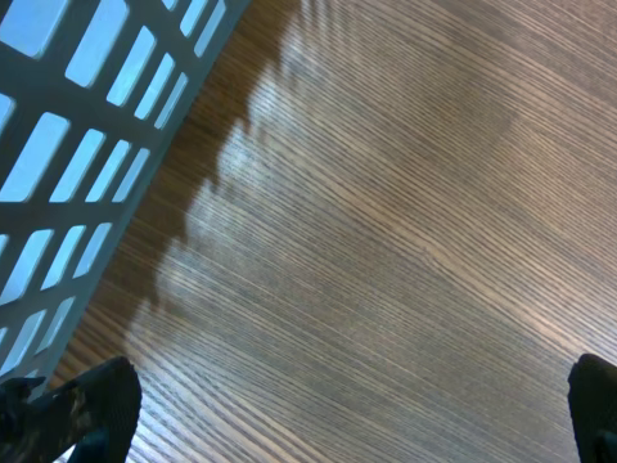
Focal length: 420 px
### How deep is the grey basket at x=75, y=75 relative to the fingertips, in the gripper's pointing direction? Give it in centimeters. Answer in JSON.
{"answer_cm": 6.8}

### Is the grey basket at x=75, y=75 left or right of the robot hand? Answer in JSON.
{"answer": "left"}

